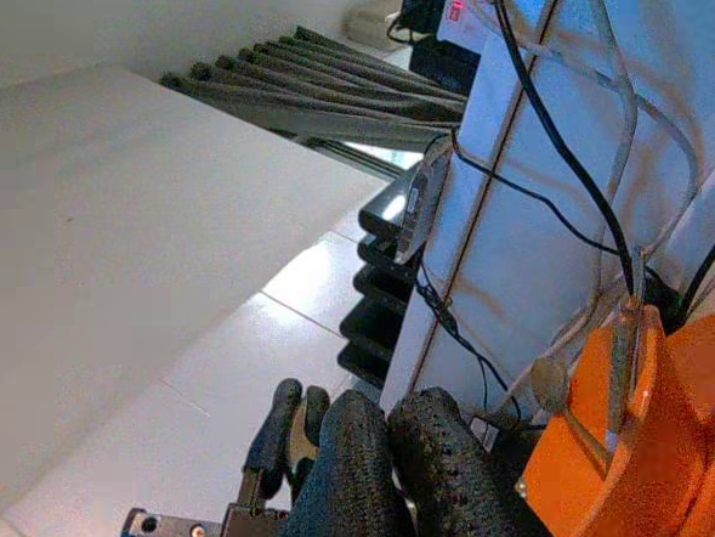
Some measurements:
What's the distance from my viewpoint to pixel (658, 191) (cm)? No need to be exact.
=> 40
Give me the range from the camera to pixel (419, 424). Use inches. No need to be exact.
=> 3
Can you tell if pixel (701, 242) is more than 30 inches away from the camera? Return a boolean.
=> false
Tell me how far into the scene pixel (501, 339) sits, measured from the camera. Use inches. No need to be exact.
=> 24
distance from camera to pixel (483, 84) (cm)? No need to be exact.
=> 41
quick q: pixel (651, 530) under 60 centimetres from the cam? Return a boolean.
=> true
